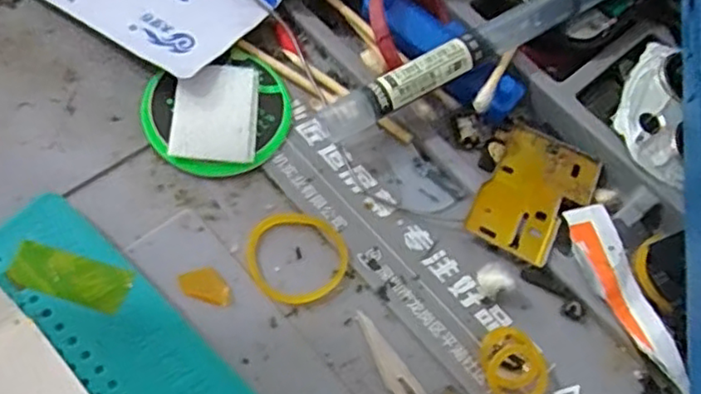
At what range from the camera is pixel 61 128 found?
0.16 m

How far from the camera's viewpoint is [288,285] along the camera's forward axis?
6.02 inches

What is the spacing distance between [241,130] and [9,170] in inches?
2.17

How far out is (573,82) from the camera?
180mm

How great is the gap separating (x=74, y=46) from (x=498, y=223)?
12.0 cm

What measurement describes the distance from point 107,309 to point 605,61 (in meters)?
0.15

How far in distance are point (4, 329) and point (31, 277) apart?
1.3cm

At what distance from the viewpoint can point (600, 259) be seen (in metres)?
0.16

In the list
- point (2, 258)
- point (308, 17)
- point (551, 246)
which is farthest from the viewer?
point (308, 17)

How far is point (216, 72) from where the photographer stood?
16.9 centimetres

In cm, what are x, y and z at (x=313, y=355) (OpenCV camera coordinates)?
(-0.8, 3.5, 14.6)

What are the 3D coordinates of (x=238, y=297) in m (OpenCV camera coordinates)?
(-0.025, 0.023, 0.149)

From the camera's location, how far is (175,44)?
0.17 metres

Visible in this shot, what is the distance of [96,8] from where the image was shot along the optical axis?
17.4 centimetres

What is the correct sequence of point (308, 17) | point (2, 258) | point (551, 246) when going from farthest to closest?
point (308, 17) > point (551, 246) > point (2, 258)

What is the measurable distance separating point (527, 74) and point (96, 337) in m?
0.13

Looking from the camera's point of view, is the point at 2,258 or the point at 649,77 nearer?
the point at 2,258

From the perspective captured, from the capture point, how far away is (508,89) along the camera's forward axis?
17.3cm

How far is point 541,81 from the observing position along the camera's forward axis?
0.591 ft

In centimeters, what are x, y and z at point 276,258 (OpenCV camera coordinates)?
(-1.8, 1.5, 15.5)

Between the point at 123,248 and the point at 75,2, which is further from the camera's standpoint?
the point at 75,2

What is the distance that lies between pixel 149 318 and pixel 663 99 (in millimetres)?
143

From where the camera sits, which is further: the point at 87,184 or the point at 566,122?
the point at 566,122
